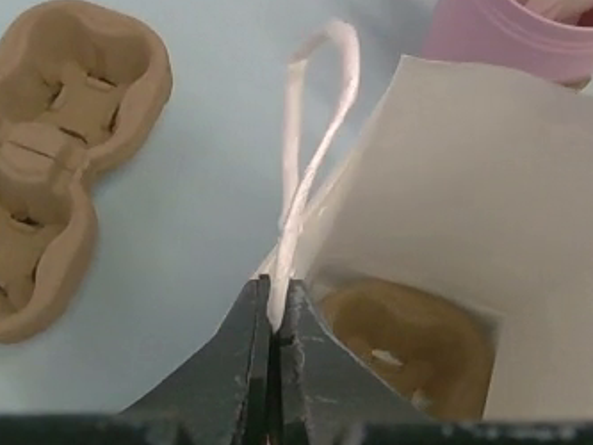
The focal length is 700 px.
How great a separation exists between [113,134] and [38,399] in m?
0.170

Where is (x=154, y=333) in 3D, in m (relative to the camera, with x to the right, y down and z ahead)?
(-0.088, 0.069, 0.430)

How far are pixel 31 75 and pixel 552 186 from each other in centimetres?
32.4

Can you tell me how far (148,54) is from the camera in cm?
43.1

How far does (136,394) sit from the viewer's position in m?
0.417

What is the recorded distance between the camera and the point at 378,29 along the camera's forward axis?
519 mm

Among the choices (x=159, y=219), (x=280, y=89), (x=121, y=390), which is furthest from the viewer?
(x=280, y=89)

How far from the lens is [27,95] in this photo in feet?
1.424

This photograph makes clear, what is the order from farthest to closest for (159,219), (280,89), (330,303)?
(280,89), (159,219), (330,303)

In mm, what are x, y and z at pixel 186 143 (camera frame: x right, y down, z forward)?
(-76, -54, 475)

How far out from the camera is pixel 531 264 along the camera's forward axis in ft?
1.053

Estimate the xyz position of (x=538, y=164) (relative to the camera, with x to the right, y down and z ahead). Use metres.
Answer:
(0.087, -0.021, 0.252)

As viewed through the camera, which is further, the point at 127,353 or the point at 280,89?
the point at 280,89

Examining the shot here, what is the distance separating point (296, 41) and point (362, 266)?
0.209 metres

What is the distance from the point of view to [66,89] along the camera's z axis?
456mm

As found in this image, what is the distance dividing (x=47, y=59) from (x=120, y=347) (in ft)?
0.625

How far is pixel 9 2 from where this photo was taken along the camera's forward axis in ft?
1.660

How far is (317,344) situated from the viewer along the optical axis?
4.14 inches

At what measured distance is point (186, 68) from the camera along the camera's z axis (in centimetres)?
49.6

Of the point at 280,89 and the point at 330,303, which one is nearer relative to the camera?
the point at 330,303

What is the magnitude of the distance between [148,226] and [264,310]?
34.3cm

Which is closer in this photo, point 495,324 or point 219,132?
point 495,324

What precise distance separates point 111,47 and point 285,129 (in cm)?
12.7
